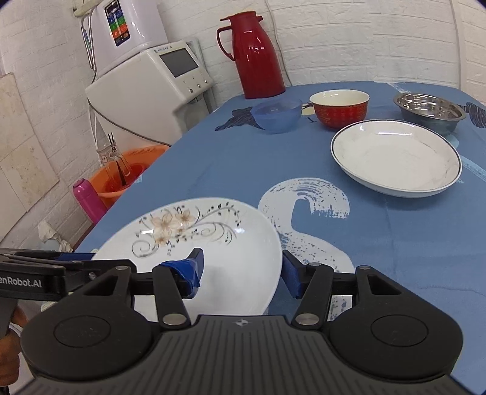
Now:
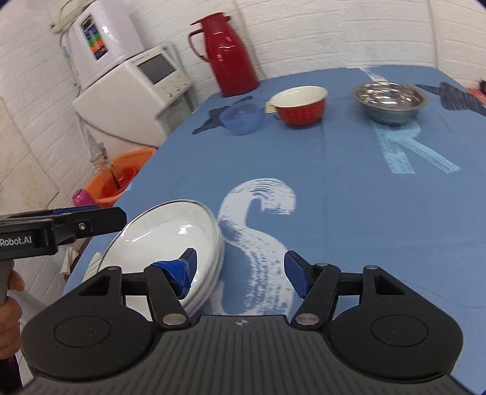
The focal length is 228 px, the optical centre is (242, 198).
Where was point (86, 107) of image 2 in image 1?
[99, 95]
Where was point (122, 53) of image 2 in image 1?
[145, 42]
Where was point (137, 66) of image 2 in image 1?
[160, 56]
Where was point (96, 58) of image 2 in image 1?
[117, 44]
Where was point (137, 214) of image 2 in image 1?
[149, 208]
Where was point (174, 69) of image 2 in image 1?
[196, 66]
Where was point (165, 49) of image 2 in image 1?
[189, 44]
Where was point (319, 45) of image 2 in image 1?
[348, 56]
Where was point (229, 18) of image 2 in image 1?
[261, 18]
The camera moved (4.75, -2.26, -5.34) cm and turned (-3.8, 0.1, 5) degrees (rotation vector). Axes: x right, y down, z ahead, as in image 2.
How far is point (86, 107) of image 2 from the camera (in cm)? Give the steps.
Same point in image 1: (99, 95)
Lens distortion: too large to triangulate
Depth ≈ 72.0 cm
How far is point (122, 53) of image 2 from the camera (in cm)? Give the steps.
Same point in image 1: (145, 42)
Lens distortion: too large to triangulate
Depth ≈ 57.9 cm
